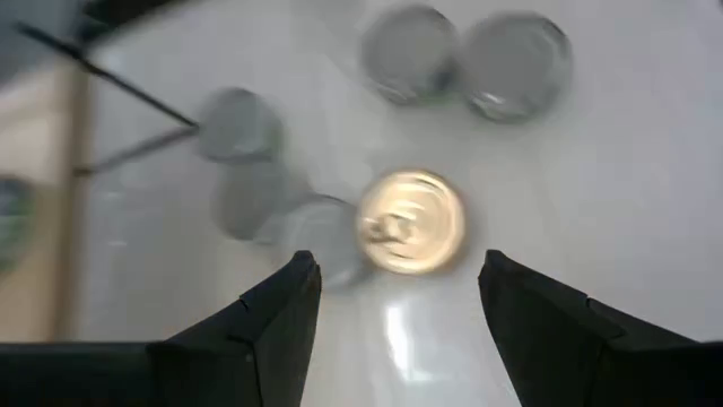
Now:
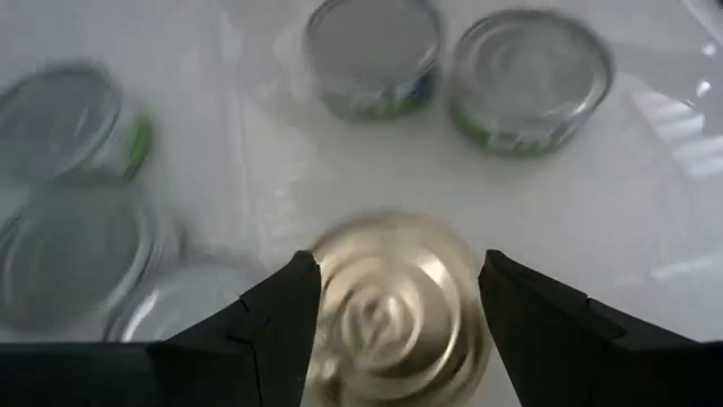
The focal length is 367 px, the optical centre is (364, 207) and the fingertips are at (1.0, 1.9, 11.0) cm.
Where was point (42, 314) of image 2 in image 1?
[242, 227]
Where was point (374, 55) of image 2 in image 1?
[407, 65]
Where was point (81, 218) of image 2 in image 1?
[254, 180]
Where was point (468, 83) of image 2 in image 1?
[472, 73]
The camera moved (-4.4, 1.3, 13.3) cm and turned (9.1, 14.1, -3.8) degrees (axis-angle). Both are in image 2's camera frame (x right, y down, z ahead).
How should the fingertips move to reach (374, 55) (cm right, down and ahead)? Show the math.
Match in image 1: (407, 65)
Lens distortion: small
With the camera's turn undone = (407, 65) rotated by (-9.1, -14.1, 3.8) degrees = (323, 129)
Disparity in y = 129 − 55 = 74 px
Pixels from centre = 129 − 207 = -78 px
Depth = (focal length × move down − pixels from centre × move ahead) ÷ disparity = (367 × 1.3 − (-78) × 13.3) ÷ 74 = (477.1 − (-1037.4)) ÷ 74 = 1514.5 ÷ 74 = 20.5 cm
Right of the camera = (x − centre x) × depth ÷ focal length = (374 − 364) × 20.5 ÷ 367 = 0.6 cm
Down from the camera = (y − centre y) × depth ÷ focal length = (55 − 207) × 20.5 ÷ 367 = -8.5 cm
Offset = (right, down, depth) − fingertips = (0.6, -8.5, 20.5) − (1.0, 1.9, 11.0) = (-0.4, -10.4, 9.5) cm
If I closed now, would that point be between the fingertips? no
